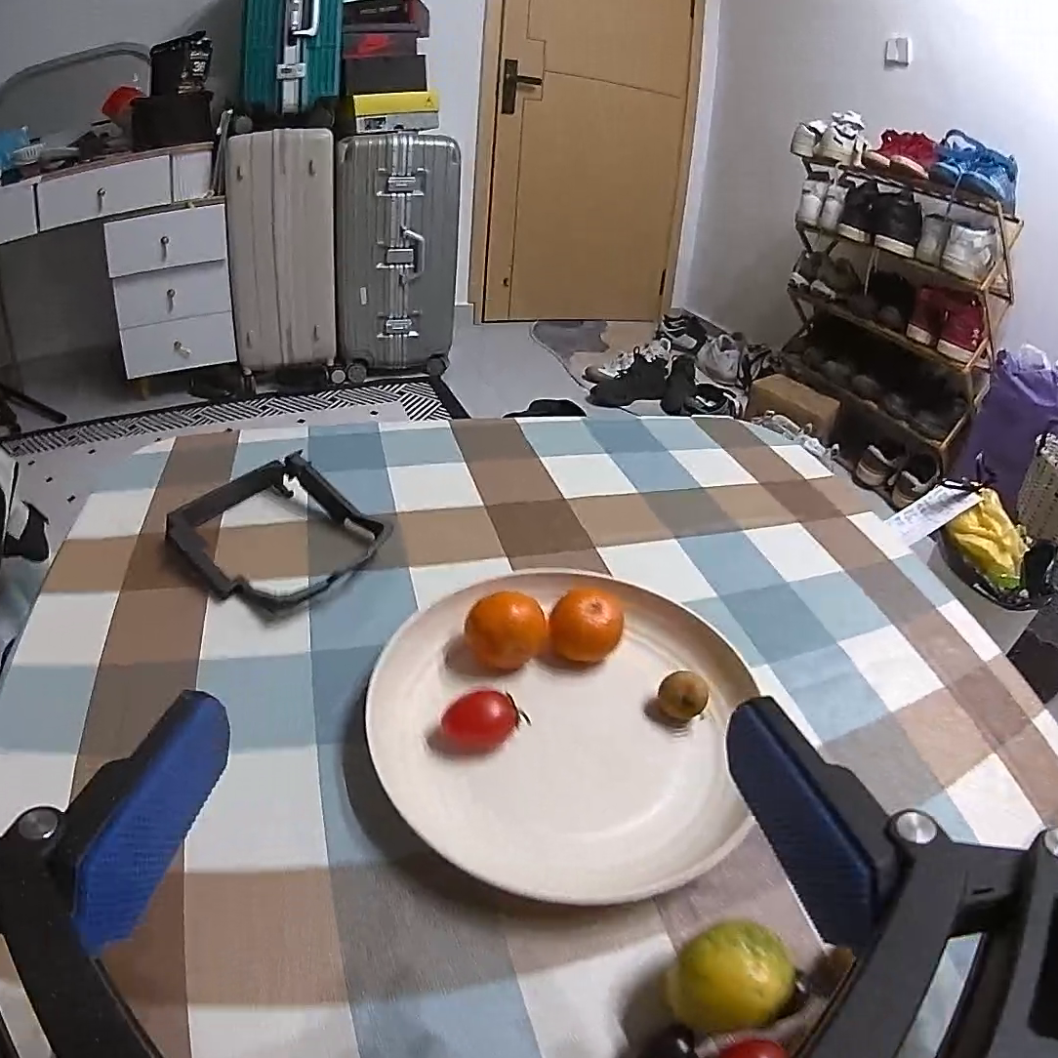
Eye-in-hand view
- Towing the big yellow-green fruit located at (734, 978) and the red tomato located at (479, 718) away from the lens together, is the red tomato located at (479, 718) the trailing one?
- no
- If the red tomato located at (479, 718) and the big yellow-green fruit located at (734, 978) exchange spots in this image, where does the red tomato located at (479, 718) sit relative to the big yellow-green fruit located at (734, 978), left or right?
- right
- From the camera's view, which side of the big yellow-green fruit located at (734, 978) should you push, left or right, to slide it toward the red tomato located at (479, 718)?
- right
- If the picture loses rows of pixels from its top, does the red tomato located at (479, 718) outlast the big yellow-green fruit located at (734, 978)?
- no
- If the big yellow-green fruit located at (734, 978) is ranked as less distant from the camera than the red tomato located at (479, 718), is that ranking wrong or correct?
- correct
